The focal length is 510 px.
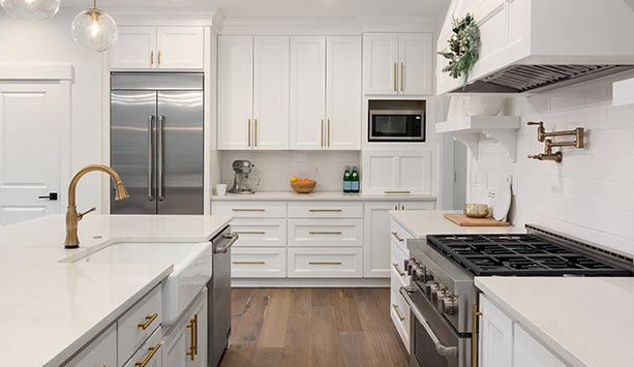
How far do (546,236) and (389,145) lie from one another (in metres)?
2.77

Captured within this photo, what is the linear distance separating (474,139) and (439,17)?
1.90m

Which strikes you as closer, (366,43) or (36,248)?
(36,248)

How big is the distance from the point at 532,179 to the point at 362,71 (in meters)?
2.69

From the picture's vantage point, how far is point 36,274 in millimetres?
1659

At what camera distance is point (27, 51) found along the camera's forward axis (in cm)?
481

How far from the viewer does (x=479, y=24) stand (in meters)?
2.34

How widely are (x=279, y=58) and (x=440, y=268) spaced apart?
3605mm

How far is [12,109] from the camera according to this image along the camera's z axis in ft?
15.9

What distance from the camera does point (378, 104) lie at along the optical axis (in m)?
5.18

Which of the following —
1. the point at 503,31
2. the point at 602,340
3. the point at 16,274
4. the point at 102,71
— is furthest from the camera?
the point at 102,71

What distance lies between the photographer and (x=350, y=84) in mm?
5159

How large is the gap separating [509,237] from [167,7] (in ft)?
12.4

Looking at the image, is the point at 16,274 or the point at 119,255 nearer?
the point at 16,274

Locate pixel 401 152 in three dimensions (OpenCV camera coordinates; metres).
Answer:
(0.84, -0.31, 5.11)

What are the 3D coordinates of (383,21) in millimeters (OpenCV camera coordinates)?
(645, -1581, 4998)

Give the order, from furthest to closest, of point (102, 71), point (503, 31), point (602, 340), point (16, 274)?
point (102, 71) > point (503, 31) > point (16, 274) > point (602, 340)

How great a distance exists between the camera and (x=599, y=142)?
2.10 m

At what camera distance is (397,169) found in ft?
16.8

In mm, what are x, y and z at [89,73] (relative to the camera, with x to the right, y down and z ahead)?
(-2137, -1030, 4825)

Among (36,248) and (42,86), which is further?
(42,86)

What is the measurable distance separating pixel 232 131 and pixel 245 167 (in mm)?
398

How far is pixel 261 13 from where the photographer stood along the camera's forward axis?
4.96 meters
